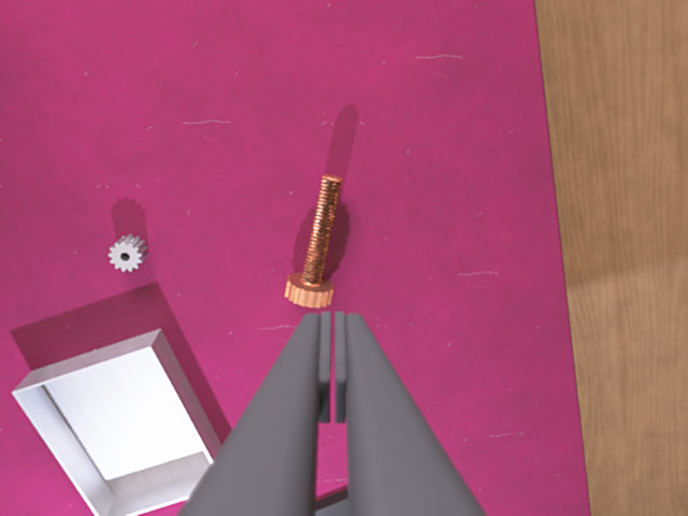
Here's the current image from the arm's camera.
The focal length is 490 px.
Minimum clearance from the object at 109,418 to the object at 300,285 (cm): 11.1
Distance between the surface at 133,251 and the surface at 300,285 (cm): 12.7
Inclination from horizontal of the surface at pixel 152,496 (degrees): 90
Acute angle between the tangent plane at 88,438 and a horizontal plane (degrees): 0
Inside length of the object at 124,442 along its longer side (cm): 14.6
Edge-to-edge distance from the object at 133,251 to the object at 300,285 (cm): 11.0
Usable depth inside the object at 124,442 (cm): 2.8
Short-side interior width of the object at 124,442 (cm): 11.4
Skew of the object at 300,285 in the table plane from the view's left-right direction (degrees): 78
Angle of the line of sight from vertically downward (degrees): 21
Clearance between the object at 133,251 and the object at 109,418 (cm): 6.0
